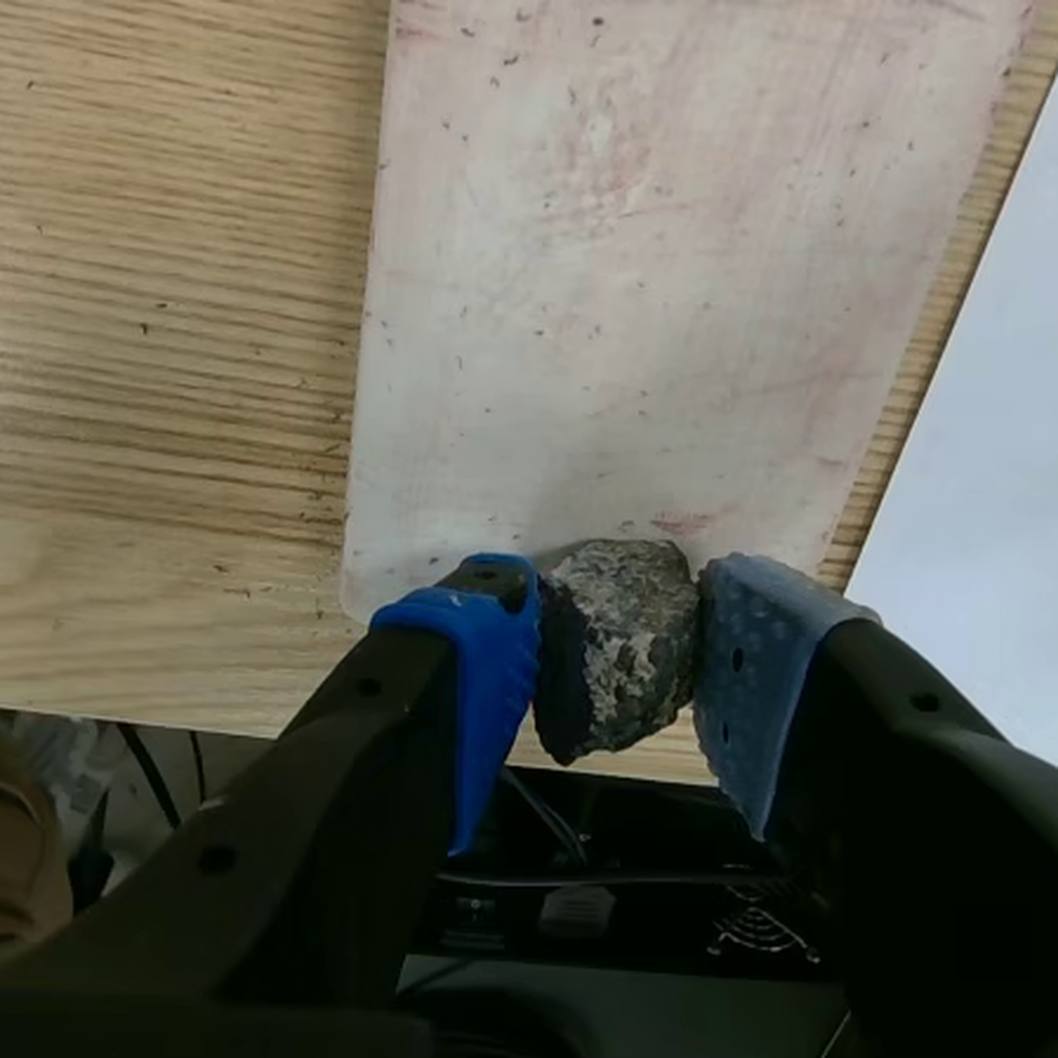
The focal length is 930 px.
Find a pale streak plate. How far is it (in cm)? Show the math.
Location: (672, 262)
Edges: (364, 309), (927, 309)
Size in the image = 927 − 364 = 563 px
Physical size ≈ 6.8 cm
Depth = focal length × physical size ÷ size in the image = 930 × 6.8 ÷ 563 = 11.2 cm
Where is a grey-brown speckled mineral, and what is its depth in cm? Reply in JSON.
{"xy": [618, 635], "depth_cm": 13.7}
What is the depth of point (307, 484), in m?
0.125
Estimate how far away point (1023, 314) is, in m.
0.118
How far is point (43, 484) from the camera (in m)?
0.123
